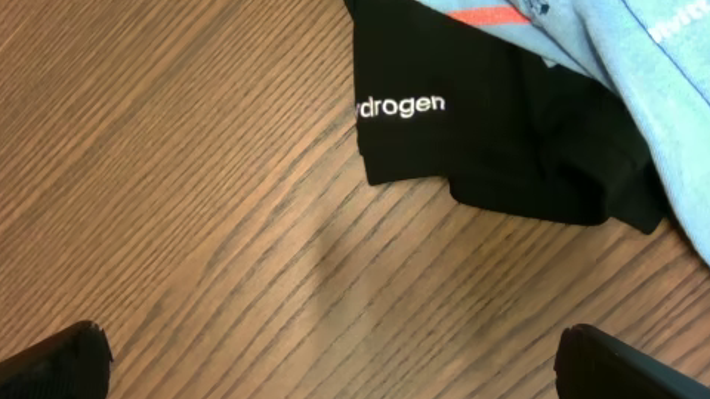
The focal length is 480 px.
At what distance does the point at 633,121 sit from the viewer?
0.643 feet

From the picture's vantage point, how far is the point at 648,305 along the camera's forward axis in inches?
8.61

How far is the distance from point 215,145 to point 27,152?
0.11 metres

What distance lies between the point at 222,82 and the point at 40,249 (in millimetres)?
139

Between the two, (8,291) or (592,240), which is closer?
(592,240)

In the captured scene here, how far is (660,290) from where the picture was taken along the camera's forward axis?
0.715 ft

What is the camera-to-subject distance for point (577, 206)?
212mm

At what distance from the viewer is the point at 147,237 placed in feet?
0.82

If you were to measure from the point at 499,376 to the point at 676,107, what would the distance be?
5.38 inches

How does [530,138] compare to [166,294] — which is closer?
[530,138]

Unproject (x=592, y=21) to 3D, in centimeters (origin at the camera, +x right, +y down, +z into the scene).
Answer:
(9.4, -7.1, 19.1)

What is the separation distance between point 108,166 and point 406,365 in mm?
186

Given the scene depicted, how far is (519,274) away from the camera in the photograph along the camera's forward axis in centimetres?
22.6

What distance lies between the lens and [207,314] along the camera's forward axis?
0.25 meters

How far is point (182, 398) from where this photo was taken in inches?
9.76

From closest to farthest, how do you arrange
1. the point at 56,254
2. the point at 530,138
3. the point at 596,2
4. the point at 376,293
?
the point at 596,2 < the point at 530,138 < the point at 376,293 < the point at 56,254

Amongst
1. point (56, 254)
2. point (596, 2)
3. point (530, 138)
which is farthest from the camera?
point (56, 254)

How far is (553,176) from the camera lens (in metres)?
0.21

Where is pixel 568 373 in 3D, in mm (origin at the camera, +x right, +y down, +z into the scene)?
(41, 33, 95)

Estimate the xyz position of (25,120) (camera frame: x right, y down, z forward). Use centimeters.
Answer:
(-18.7, -4.5, 26.0)

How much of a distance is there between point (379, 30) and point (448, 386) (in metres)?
0.17

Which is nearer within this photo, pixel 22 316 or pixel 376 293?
pixel 376 293

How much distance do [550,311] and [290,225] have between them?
0.419ft
